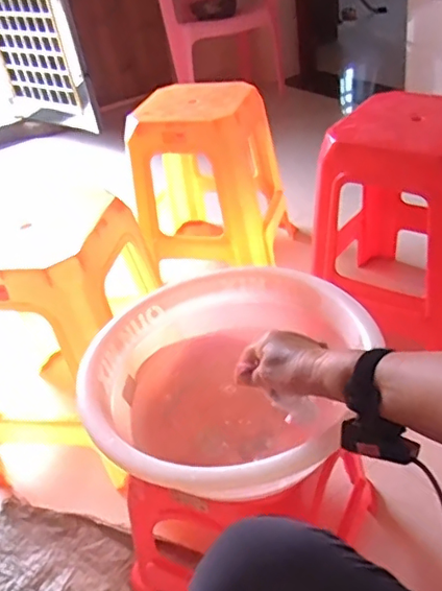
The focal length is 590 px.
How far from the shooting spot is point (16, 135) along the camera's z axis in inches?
106.28

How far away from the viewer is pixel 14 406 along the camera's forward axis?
4.575ft

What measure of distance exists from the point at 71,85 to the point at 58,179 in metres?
0.47

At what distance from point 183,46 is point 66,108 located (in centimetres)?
56.4

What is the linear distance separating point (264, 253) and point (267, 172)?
0.27 metres

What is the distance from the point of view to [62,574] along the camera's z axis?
1024 millimetres

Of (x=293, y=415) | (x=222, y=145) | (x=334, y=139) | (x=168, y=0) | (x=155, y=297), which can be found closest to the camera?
(x=293, y=415)

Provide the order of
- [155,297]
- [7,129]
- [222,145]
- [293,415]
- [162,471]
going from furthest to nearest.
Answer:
[7,129], [222,145], [155,297], [293,415], [162,471]

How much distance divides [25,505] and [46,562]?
0.392ft

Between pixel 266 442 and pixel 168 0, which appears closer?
pixel 266 442

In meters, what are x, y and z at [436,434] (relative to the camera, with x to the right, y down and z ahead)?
(0.179, 0.116, 0.485)

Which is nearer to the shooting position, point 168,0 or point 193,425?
point 193,425

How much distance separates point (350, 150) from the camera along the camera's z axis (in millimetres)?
1115

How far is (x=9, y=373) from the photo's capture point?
4.584ft

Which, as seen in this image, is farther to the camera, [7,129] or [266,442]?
[7,129]

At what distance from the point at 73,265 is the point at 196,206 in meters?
0.93

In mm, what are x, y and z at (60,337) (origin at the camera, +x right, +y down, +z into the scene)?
(-258, 68, 975)

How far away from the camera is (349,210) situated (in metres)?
1.54

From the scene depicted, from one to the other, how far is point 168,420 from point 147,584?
31.7 centimetres

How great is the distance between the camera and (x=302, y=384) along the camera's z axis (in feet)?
1.92

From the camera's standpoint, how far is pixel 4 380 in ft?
4.57

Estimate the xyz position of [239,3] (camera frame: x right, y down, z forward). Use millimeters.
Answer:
(83, -1330, 2651)

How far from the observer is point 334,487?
1053 mm
